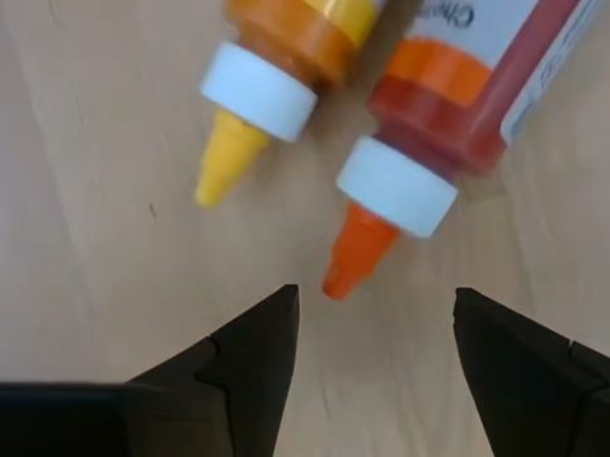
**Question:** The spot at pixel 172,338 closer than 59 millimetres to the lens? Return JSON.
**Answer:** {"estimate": false}

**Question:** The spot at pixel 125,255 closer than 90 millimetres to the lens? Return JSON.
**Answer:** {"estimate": false}

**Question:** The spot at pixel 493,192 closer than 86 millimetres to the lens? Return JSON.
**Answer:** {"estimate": false}

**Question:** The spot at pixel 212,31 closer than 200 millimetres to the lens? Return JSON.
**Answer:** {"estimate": true}

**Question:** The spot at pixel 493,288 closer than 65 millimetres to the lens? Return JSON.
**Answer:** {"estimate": false}

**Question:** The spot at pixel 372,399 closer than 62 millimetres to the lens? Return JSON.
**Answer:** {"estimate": false}

